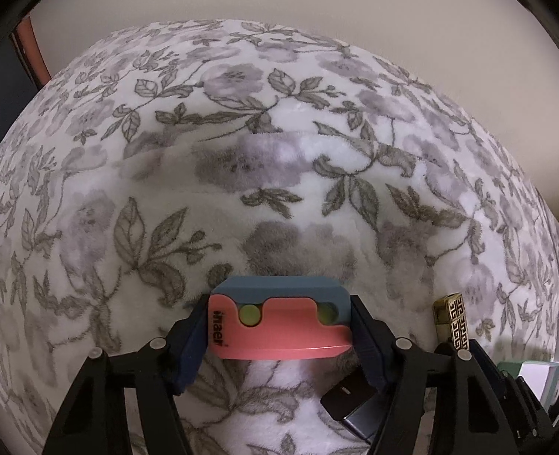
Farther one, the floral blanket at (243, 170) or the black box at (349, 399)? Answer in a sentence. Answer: Measured from the camera, the farther of the floral blanket at (243, 170) and the black box at (349, 399) is the floral blanket.
